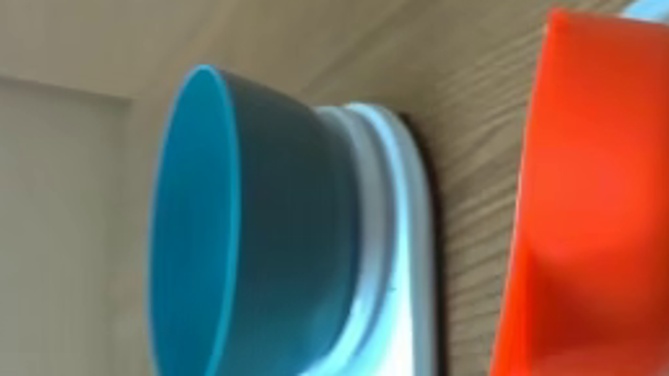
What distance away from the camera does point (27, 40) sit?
102.0 cm

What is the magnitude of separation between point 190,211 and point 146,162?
1.880 feet

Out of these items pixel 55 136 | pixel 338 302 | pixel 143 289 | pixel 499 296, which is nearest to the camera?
pixel 499 296

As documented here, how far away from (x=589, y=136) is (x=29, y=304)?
1.114 meters

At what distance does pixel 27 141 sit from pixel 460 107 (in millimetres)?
870

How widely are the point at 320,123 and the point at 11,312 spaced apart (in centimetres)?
83.2

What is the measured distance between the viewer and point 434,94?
1.412ft

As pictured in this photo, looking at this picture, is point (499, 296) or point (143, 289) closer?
point (499, 296)

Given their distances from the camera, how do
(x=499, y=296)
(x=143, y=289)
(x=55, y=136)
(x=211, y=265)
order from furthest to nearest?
1. (x=55, y=136)
2. (x=143, y=289)
3. (x=211, y=265)
4. (x=499, y=296)

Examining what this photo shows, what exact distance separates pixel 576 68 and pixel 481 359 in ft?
0.875

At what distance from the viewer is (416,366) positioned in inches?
15.02

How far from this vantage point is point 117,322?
1140mm

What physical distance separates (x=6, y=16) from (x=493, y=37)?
0.707 meters

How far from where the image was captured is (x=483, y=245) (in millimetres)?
373

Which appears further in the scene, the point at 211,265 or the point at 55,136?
the point at 55,136

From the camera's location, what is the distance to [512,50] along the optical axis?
0.368 m

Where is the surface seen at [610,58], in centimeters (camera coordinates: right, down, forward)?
(4.0, -1.9, 11.8)

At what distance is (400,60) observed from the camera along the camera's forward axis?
470mm

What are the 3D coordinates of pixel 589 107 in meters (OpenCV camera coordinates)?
(0.036, -0.011, 0.114)

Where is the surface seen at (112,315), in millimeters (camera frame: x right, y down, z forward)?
(-282, 169, 1180)

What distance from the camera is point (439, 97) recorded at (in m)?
0.427

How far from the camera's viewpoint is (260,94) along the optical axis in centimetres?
39.9
